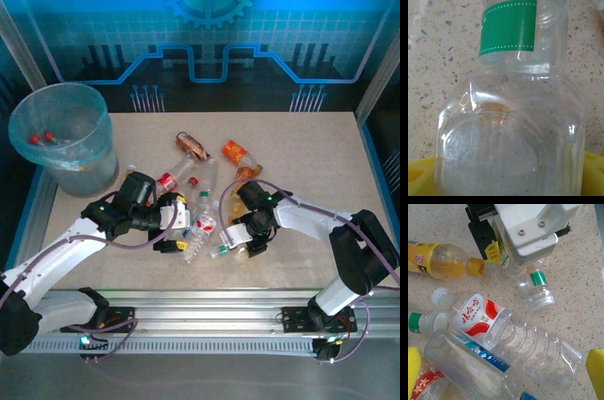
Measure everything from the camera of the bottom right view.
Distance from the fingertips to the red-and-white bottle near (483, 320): twelve centimetres.
